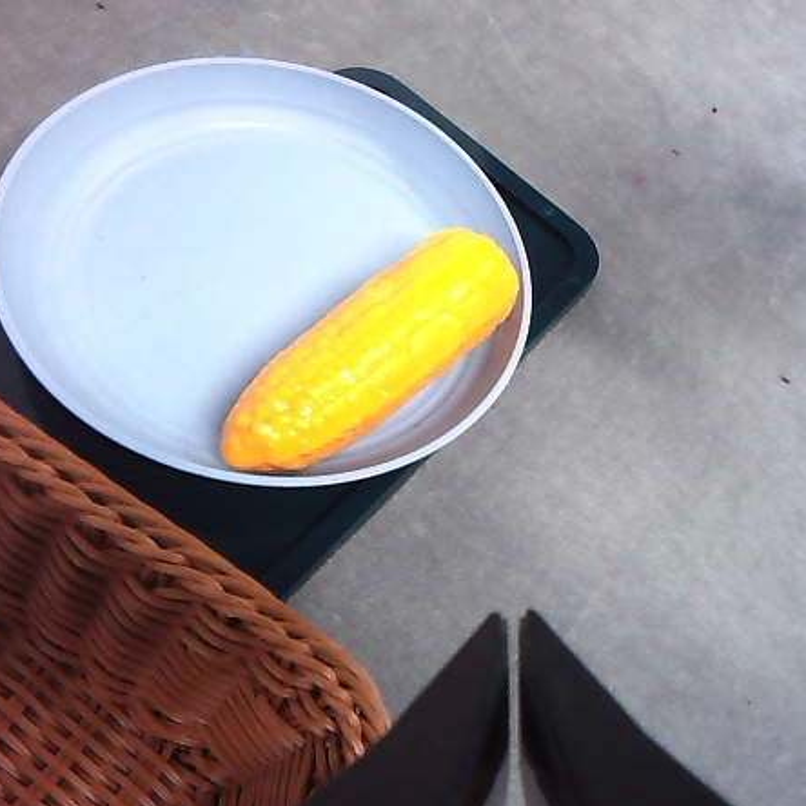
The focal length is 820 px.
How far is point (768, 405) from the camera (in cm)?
40.2
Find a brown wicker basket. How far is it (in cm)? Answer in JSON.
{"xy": [82, 690], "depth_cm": 25.2}
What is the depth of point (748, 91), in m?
0.52
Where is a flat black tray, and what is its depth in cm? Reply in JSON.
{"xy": [556, 256], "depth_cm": 40.5}
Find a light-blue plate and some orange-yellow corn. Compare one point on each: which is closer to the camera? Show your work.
Light-blue plate: pixel (193, 218), depth ~ 35.1 cm
Orange-yellow corn: pixel (374, 349), depth ~ 30.0 cm
Depths: 30.0 < 35.1
Answer: orange-yellow corn
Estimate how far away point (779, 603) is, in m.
0.35
